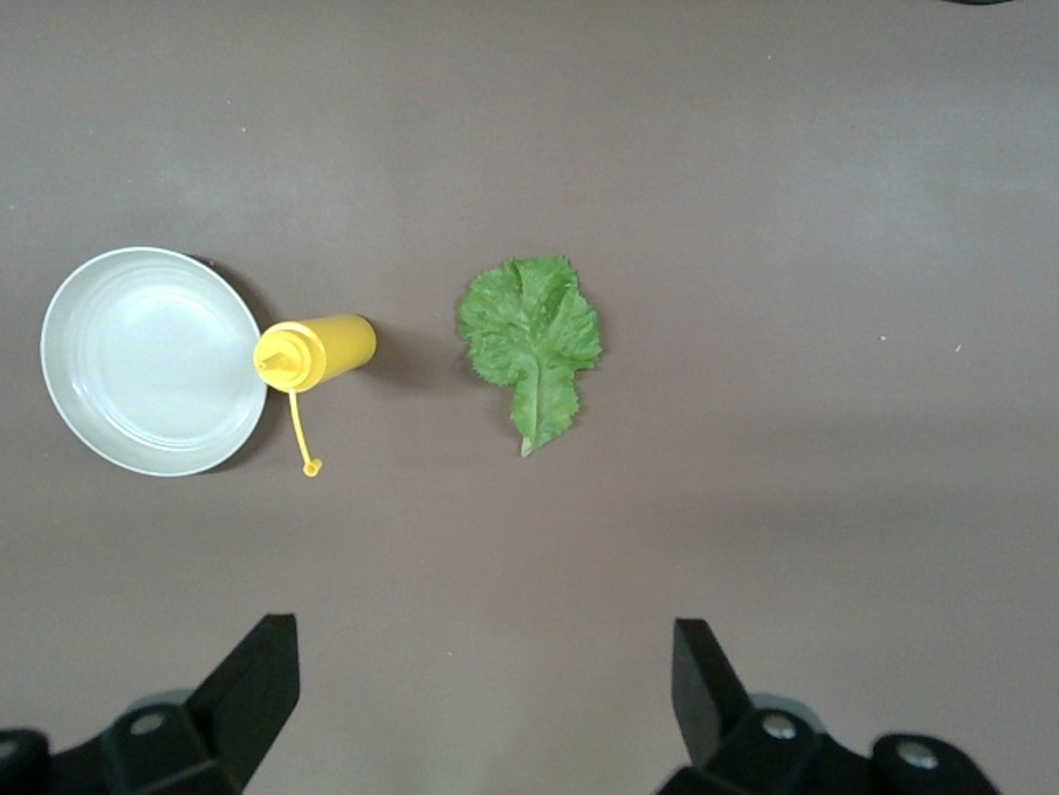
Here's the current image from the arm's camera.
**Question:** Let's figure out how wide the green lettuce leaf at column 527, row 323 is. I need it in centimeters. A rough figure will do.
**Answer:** 11 centimeters

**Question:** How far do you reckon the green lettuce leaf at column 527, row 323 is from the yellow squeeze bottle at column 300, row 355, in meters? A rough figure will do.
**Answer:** 0.20 meters

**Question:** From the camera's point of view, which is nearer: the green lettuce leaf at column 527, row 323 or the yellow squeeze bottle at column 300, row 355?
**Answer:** the yellow squeeze bottle

